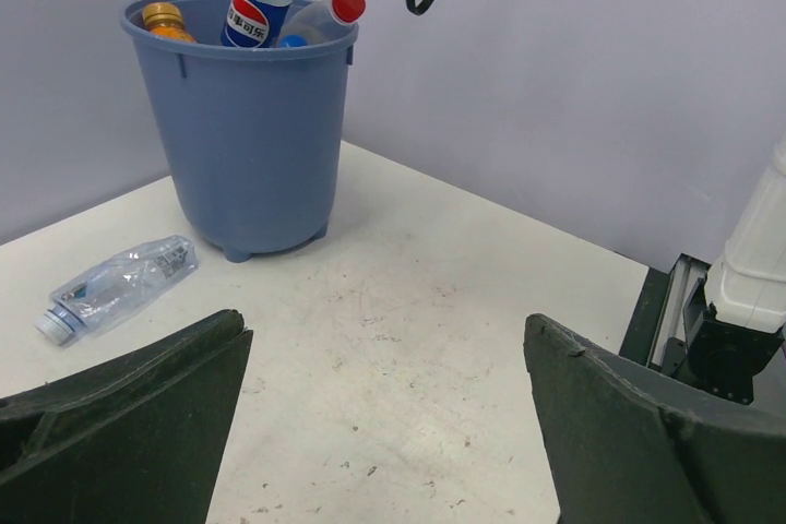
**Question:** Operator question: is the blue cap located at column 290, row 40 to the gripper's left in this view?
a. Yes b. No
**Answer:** a

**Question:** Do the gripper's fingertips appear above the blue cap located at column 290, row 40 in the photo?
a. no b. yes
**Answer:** a

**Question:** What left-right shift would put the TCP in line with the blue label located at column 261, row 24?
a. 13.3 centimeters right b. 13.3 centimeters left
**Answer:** b

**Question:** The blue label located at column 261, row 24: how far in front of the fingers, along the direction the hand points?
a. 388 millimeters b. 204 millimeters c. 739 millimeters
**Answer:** a

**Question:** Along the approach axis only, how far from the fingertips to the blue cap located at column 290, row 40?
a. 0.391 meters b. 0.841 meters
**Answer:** a

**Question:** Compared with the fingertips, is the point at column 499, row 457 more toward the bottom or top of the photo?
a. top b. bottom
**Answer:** b

